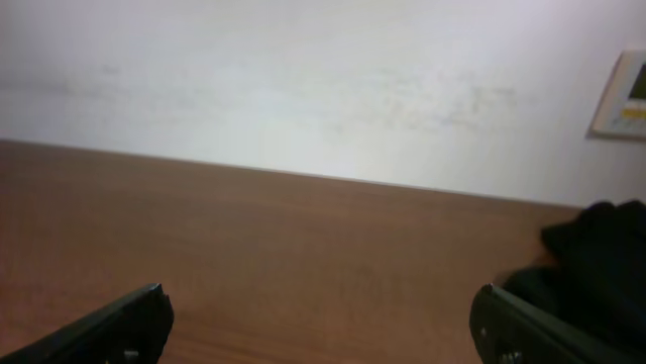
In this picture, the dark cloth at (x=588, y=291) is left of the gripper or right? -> Right, as far as I can tell.
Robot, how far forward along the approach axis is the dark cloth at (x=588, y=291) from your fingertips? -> I'd say 17.7 centimetres.
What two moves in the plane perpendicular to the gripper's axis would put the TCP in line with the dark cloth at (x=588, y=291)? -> It's 26.5 centimetres right and 16.2 centimetres down.
